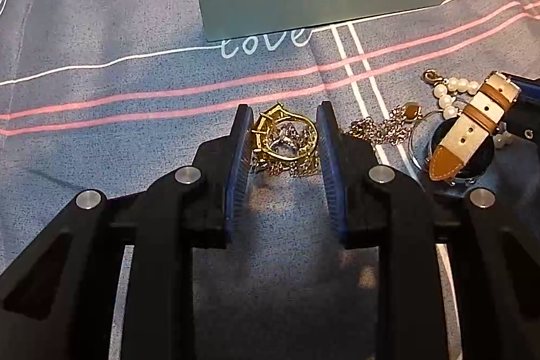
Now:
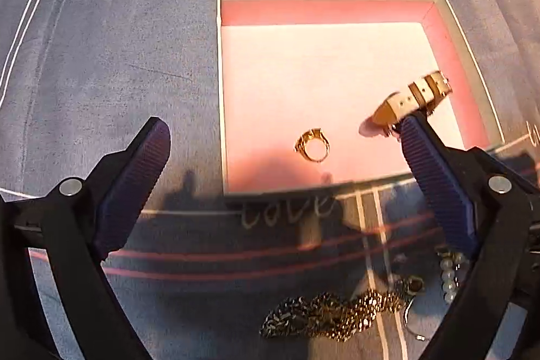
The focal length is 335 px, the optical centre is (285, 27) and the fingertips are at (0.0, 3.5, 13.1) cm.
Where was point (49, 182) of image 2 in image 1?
[41, 59]
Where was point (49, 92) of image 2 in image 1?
out of view
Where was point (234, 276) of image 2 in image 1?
[218, 106]
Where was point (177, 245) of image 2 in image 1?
[163, 82]
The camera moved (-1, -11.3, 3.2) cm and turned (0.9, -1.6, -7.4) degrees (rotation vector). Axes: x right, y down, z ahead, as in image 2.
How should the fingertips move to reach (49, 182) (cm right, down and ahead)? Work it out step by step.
Same point in image 1: (41, 59)
Lens distortion: too large to triangulate
Depth by eye ≈ 18.5 cm
Right of the camera ≈ -17.7 cm
Down from the camera ≈ 11.6 cm
Offset = (right, down, depth) - fingertips = (-17.7, 11.6, 18.5) - (0.0, 3.5, 13.1) = (-17.7, 8.1, 5.4) cm
Is that point where the fingertips would close? no
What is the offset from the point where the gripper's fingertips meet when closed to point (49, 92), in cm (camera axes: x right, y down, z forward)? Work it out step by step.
Same point in image 1: out of view, so can't triangulate
Depth by eye ≈ 22.9 cm
Right of the camera ≈ -20.0 cm
Down from the camera ≈ 5.5 cm
Offset = (right, down, depth) - fingertips = (-20.0, 5.5, 22.9) - (0.0, 3.5, 13.1) = (-20.0, 2.0, 9.8) cm
Is that point where the fingertips would close? no
